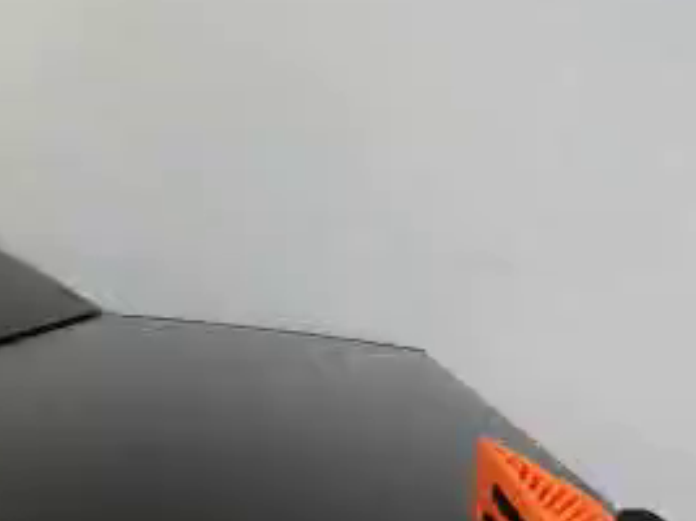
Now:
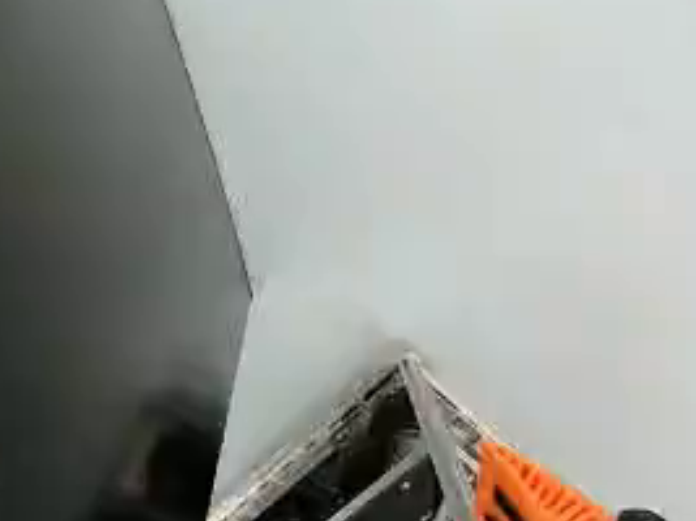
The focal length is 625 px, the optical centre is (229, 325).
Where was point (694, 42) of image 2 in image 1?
[600, 329]
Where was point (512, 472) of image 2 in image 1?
on the gripper
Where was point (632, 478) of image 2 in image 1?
out of view
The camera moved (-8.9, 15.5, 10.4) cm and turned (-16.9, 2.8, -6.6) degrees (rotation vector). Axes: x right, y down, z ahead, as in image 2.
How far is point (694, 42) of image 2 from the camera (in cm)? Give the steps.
In image 1: (600, 329)
Lens distortion: too large to triangulate
Depth by eye: about 75.7 cm
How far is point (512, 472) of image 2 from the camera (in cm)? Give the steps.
In image 1: it moves with the camera, so can't triangulate
Depth by eye: about 15.8 cm
